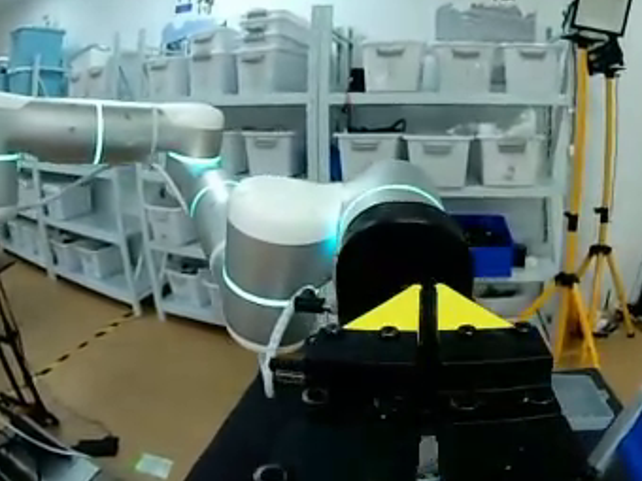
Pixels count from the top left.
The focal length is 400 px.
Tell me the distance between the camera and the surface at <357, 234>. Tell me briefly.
I'd say 0.19 meters.

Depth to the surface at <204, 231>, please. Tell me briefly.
Roughly 0.51 meters.

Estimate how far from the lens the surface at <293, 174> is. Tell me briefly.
It's roughly 2.01 meters from the lens.

